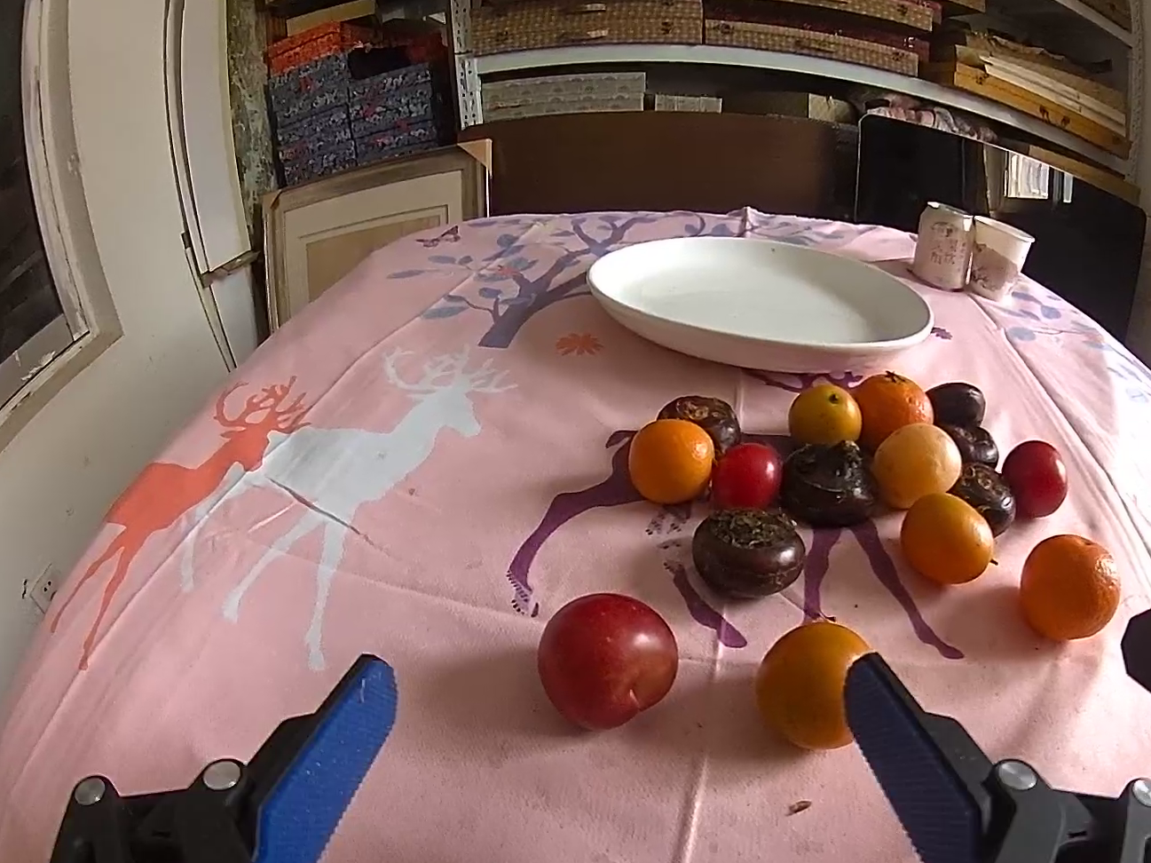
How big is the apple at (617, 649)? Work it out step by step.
Actual size ≈ 4.0 cm
Edges: (547, 694), (663, 620)
Size in the image = sqrt((663 - 547)^2 + (694 - 620)^2) = 138 px
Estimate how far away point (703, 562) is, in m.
0.197
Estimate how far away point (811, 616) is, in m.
0.192
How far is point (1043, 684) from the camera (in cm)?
15.3
